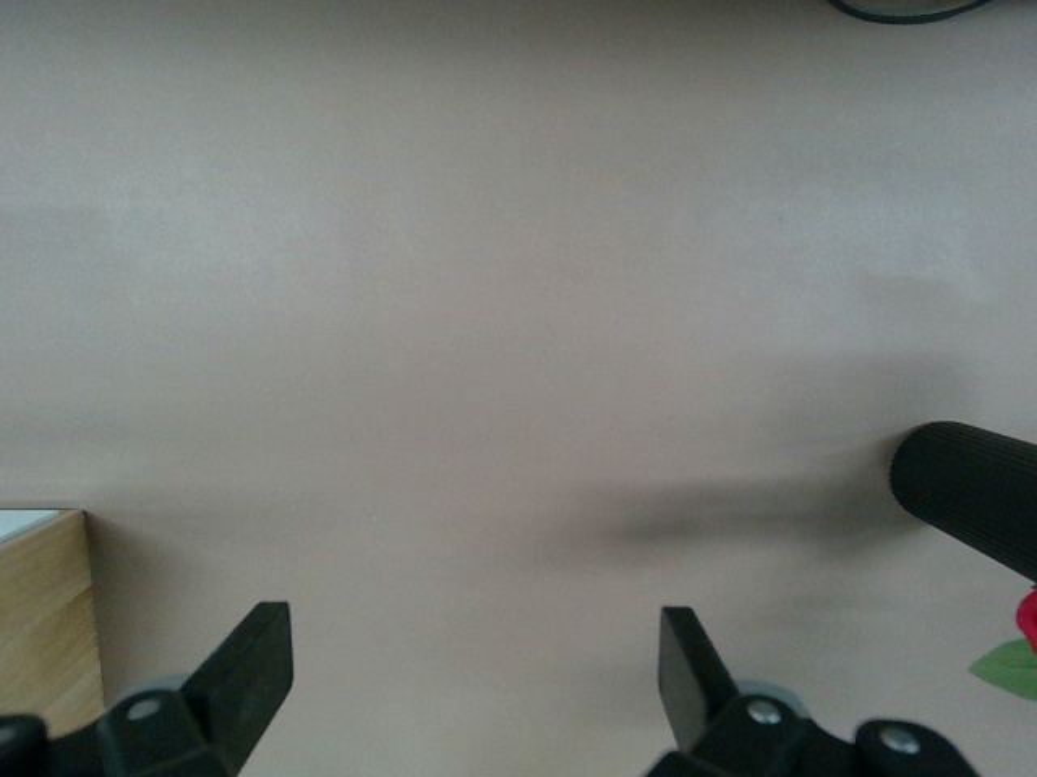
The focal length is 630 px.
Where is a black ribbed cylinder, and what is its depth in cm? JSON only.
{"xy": [963, 478], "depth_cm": 49.1}
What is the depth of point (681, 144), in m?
0.538
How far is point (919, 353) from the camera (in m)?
0.570
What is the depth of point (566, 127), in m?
0.535
